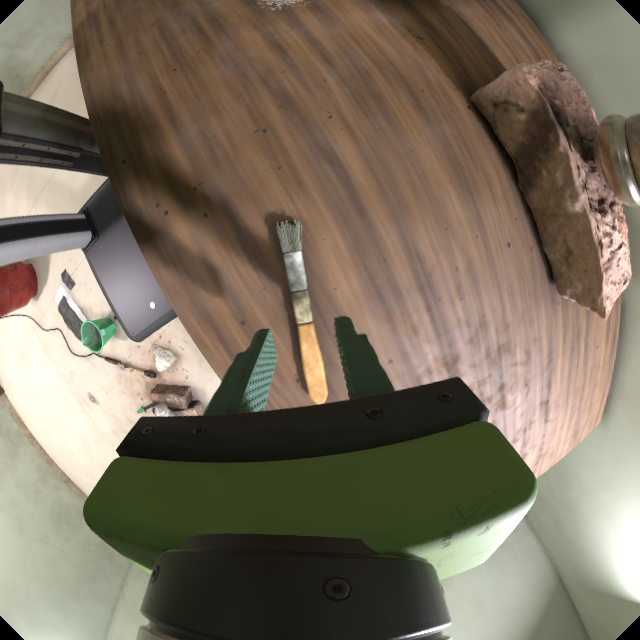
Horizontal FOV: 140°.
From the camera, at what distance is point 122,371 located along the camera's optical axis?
3.631 ft

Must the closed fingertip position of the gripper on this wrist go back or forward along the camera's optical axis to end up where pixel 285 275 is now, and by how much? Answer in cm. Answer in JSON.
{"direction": "forward", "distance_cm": 2.9}

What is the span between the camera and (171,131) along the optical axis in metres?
0.17

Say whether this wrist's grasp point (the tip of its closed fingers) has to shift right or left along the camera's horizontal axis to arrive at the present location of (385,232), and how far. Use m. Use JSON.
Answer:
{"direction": "right", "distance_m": 0.065}

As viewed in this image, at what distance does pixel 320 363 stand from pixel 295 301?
60 millimetres

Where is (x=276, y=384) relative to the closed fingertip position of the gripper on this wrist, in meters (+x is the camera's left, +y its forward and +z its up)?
(0.031, 0.062, -0.050)

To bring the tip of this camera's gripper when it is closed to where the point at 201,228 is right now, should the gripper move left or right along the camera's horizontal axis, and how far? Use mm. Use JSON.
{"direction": "left", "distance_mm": 90}

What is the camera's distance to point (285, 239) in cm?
19.4

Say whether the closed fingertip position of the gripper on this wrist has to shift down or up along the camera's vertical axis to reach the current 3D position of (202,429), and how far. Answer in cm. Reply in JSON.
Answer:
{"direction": "down", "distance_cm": 1.9}

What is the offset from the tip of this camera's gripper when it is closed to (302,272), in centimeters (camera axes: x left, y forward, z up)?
(0.3, 1.7, 5.0)

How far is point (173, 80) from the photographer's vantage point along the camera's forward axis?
146mm

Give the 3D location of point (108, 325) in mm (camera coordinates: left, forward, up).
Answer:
(1007, 968, -26)

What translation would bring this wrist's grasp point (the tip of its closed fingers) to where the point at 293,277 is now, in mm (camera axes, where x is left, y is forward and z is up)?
(10, 18, 46)

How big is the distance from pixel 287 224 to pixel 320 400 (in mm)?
161

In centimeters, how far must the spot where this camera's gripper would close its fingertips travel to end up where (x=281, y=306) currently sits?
5.0

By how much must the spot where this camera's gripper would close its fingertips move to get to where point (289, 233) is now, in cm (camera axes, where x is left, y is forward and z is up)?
(1.3, 0.7, 7.9)

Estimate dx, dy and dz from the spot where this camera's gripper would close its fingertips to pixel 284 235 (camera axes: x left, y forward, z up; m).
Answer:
(0.016, 0.007, 0.078)

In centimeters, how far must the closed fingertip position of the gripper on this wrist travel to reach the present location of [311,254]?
7.1

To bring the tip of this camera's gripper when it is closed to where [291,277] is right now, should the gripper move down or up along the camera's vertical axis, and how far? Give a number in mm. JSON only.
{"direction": "up", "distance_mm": 46}
